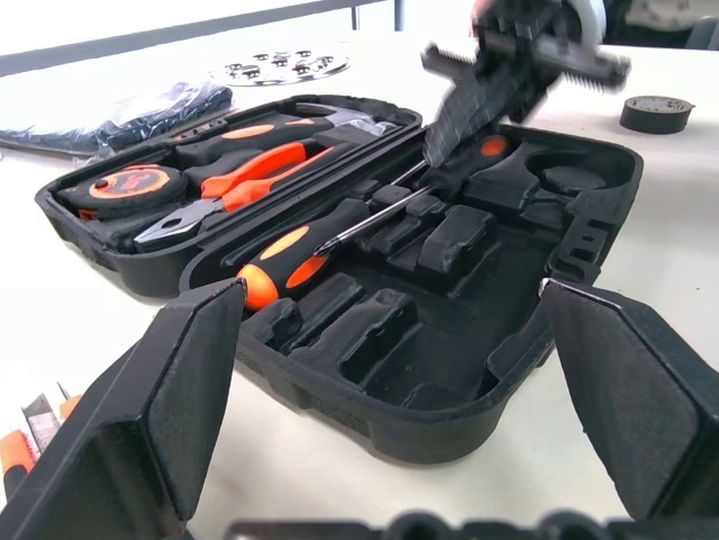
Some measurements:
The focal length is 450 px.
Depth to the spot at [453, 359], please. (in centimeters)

About 16.7 cm

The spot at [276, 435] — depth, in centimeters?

About 15.5 cm

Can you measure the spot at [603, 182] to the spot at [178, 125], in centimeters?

About 35.2 cm

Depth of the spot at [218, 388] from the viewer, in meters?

About 0.084 m

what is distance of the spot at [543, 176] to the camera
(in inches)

About 10.4 in

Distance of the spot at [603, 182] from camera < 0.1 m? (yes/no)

No

